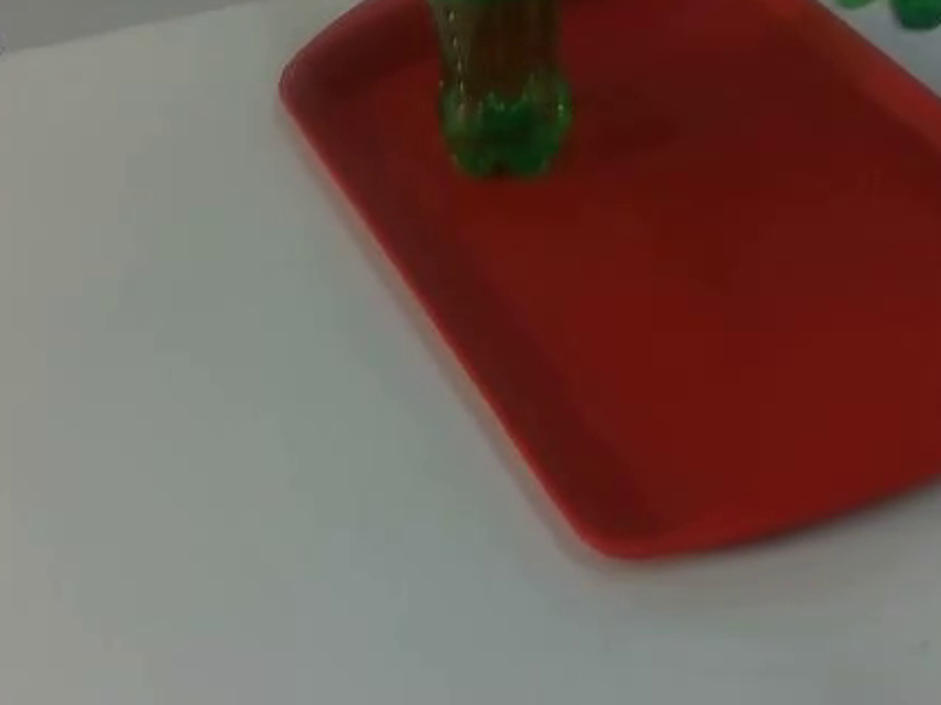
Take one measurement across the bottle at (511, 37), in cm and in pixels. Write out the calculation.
Actual span ≈ 5.0 cm
Opposite edges: (439, 41), (557, 36)
Apparent span = sqrt((557 - 439)^2 + (41 - 36)^2) = 118 px
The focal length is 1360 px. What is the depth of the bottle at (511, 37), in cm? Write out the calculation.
Distance from the camera = focal length * actual span / apparent span = 1360 * 5.0 / 118 = 57.6 cm
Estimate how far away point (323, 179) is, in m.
0.641
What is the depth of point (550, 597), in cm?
48.0
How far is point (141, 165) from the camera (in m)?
0.658
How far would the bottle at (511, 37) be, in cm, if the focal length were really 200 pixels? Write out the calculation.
Distance from the camera = focal length * actual span / apparent span = 200 * 5.0 / 118 = 8.5 cm
